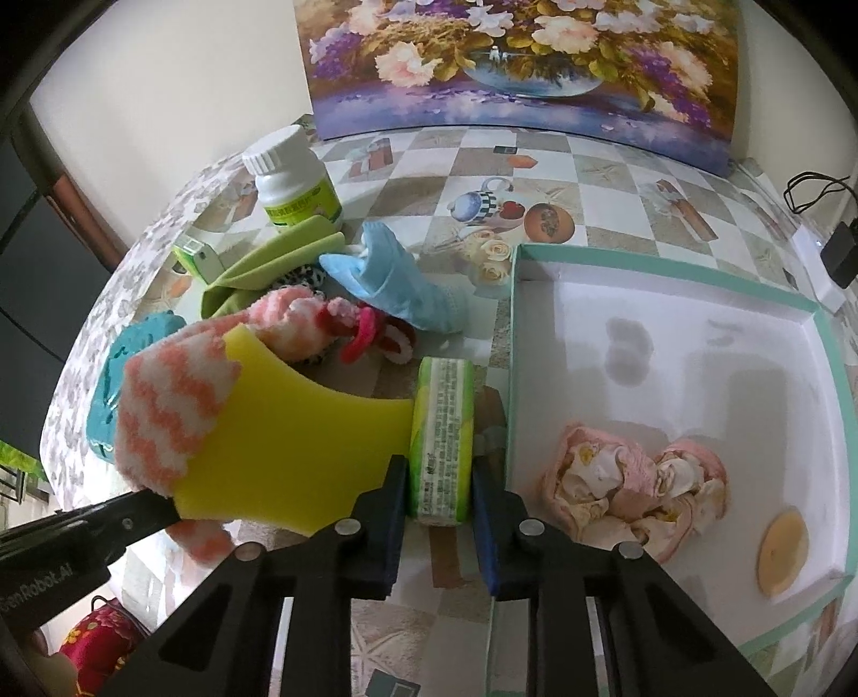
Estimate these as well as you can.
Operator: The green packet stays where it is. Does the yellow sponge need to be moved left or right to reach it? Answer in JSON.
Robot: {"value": "right"}
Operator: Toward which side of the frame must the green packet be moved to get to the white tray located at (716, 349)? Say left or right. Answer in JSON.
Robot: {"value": "right"}
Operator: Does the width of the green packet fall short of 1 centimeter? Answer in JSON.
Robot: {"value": false}
